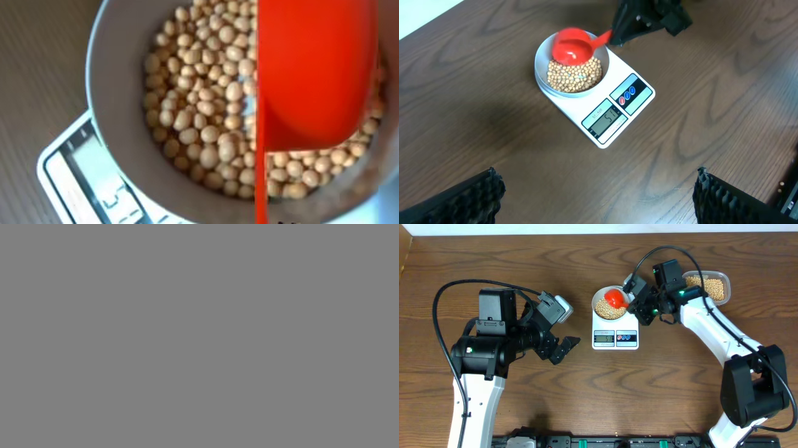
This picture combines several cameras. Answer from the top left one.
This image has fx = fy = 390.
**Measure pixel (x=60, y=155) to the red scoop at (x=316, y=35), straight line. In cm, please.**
17.5 cm

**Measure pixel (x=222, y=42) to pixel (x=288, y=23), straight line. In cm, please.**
8.5 cm

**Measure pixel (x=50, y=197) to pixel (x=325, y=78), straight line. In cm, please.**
18.0 cm

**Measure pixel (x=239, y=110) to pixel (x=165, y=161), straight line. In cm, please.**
3.6 cm

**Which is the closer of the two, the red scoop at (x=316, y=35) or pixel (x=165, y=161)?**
The red scoop at (x=316, y=35)

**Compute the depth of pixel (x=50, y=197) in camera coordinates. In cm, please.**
22.2 cm

